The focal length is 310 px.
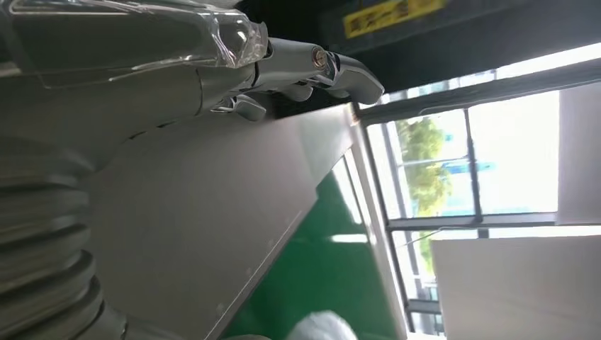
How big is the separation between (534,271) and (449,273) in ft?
2.327

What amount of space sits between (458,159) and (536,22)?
9.319 feet

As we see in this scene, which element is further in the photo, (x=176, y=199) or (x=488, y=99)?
(x=488, y=99)

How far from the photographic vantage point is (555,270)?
2.545 meters

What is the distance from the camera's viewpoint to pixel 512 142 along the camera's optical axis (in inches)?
99.18

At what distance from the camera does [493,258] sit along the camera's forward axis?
279.7 centimetres

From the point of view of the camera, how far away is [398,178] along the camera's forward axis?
10.578 ft

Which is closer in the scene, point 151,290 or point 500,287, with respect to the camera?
point 151,290

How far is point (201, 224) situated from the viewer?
0.288m

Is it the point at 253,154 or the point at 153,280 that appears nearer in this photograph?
the point at 153,280

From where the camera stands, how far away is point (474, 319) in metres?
3.055

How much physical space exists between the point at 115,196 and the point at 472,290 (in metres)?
3.505

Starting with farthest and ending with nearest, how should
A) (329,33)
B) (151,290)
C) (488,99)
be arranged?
(488,99) > (329,33) > (151,290)

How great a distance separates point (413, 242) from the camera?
3.396 meters

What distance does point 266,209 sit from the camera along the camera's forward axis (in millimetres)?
383

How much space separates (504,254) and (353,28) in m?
3.116

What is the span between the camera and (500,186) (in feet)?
8.798

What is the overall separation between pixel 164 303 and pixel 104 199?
97mm

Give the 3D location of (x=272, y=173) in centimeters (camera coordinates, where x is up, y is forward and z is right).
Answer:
(0.0, 40.5, -3.9)

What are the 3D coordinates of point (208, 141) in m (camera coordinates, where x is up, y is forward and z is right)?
(0.032, 0.310, -0.095)

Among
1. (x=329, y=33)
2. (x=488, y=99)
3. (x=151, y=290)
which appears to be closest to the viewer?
(x=151, y=290)

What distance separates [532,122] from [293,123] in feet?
8.821

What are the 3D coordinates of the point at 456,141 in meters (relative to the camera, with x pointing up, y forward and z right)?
(0.291, 2.781, 1.412)
